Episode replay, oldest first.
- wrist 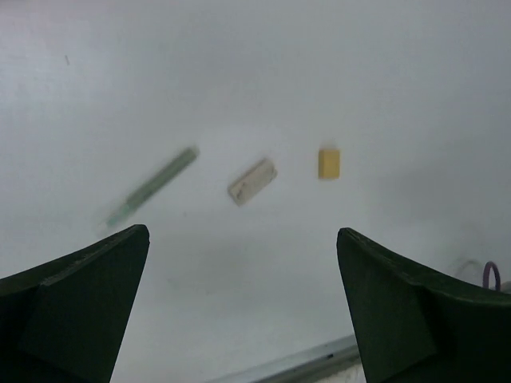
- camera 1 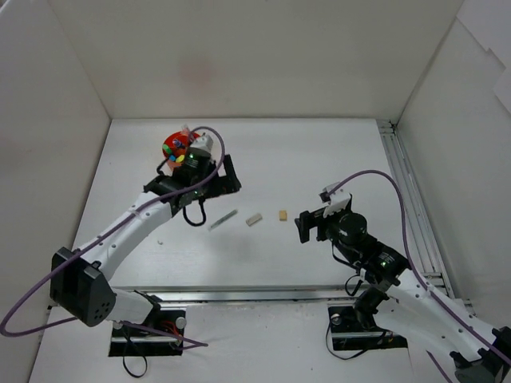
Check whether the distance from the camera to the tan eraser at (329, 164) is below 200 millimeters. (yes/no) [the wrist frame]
no
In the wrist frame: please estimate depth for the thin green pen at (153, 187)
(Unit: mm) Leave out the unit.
300
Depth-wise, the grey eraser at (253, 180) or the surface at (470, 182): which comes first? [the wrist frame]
grey eraser at (253, 180)
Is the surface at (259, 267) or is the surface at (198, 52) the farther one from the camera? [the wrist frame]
surface at (259, 267)
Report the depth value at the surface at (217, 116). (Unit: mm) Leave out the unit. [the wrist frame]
319
